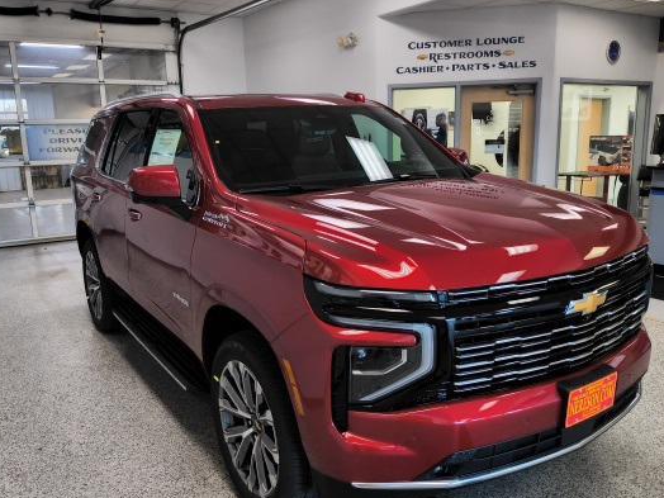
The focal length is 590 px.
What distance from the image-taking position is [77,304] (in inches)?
214

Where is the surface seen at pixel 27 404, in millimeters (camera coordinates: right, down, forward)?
(-1750, 895, 3359)

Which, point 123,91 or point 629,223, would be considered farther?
point 123,91

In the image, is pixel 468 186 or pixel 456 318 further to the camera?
pixel 468 186

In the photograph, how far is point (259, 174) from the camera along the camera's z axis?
251 centimetres

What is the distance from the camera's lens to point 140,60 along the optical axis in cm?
1020

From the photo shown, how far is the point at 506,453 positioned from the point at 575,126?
8536 millimetres

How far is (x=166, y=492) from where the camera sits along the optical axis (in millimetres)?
2452

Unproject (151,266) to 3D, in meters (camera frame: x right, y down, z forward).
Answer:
(-0.92, 0.09, 2.98)

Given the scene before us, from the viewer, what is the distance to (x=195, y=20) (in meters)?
10.4

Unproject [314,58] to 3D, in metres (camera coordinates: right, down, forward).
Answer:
(-0.27, -2.98, 9.29)

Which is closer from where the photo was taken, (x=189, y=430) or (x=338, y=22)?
(x=189, y=430)

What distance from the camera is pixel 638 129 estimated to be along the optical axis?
9725 mm

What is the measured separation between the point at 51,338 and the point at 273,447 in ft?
10.3

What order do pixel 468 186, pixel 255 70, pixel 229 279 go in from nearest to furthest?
pixel 229 279 → pixel 468 186 → pixel 255 70

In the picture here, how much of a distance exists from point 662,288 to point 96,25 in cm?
890

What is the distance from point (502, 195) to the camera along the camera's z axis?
94.0 inches

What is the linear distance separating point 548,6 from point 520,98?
121 cm

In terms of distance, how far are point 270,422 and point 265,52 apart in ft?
30.6

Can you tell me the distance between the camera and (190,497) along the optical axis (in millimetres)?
2409

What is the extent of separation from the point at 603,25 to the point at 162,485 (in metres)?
8.82

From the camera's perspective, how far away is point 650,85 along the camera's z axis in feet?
31.5

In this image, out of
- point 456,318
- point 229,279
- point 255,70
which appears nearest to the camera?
point 456,318
